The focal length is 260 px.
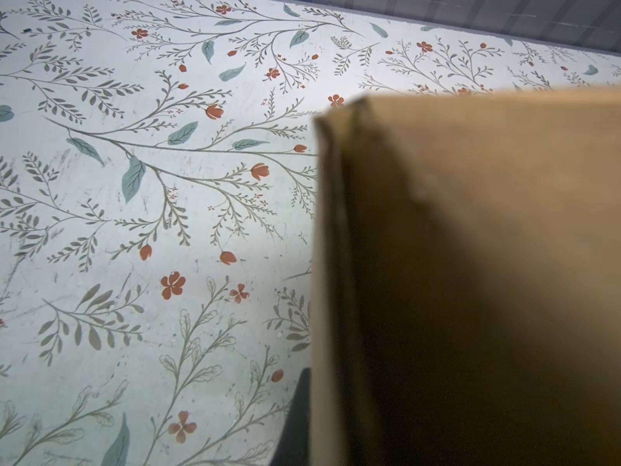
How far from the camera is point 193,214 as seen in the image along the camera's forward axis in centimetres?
20.2

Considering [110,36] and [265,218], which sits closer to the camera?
[265,218]

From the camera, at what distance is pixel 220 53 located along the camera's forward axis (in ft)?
0.90

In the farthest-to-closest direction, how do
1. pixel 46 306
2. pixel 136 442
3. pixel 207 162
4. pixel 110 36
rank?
pixel 110 36 → pixel 207 162 → pixel 46 306 → pixel 136 442

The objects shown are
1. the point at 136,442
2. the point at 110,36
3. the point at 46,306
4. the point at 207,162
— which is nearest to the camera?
the point at 136,442

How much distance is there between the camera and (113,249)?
7.37 inches

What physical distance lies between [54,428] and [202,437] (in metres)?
0.08

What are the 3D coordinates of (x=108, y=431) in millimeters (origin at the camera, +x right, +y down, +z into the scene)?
(-112, 103, 148)

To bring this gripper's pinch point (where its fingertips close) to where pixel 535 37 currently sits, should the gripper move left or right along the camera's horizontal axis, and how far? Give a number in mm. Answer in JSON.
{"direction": "right", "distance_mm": 323}

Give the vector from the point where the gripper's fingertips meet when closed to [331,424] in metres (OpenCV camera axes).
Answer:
(0.004, -0.004, -0.026)

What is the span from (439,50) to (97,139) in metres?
0.36

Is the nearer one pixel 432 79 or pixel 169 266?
pixel 169 266

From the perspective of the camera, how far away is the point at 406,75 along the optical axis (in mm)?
285

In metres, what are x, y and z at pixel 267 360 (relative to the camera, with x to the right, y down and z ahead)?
(-0.027, 0.076, 0.168)

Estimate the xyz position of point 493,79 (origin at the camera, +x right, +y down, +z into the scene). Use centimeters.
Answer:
(21.1, -16.5, 29.6)

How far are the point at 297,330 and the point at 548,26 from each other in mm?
507

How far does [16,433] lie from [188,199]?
0.503ft

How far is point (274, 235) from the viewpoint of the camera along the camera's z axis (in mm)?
201

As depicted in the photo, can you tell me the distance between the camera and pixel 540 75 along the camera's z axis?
1.005 feet

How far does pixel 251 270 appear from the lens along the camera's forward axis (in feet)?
0.62

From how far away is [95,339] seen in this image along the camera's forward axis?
16.5 centimetres

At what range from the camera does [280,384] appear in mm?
163

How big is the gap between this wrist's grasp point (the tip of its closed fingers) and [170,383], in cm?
11.3

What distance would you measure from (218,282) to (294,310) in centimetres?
5.5

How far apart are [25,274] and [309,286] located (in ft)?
0.61

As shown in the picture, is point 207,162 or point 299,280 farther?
point 207,162

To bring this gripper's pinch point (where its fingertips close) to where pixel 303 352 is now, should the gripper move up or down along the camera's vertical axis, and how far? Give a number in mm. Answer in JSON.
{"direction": "down", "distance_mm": 22}
